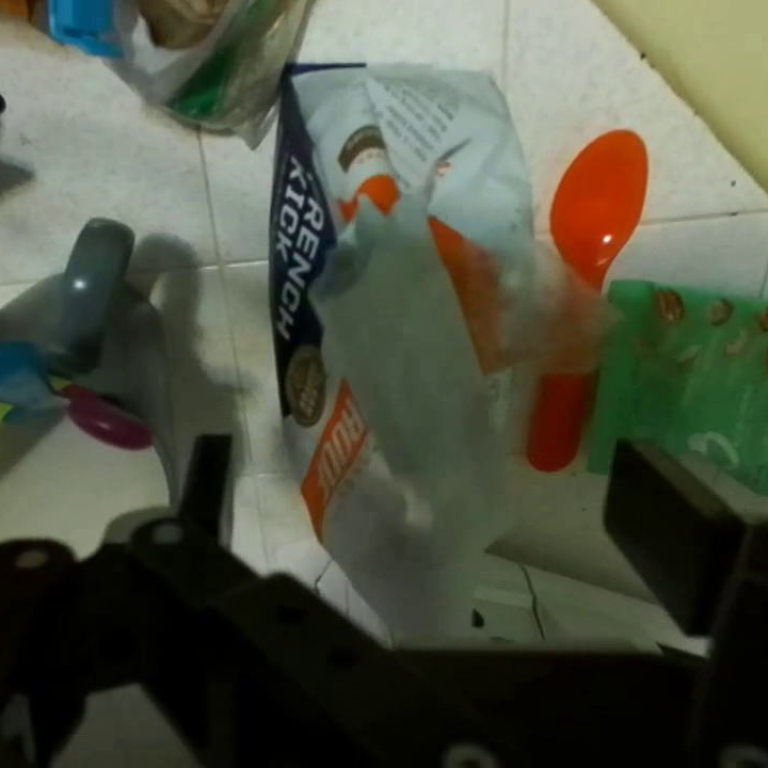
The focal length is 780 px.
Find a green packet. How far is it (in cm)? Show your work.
Pixel: (729, 369)
Edges: (717, 464), (740, 298)
Span in pixels = √((740 - 717)² + (464 - 298)²) = 168 px
Actual span ≈ 7.0 cm
Depth = focal length · actual span / span in pixels = 780 · 7.0 / 168 = 32.5 cm
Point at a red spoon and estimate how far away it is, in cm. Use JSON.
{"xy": [601, 193], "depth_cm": 28.9}
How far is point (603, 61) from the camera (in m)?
0.271
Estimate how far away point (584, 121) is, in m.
0.282
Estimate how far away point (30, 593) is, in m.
0.102
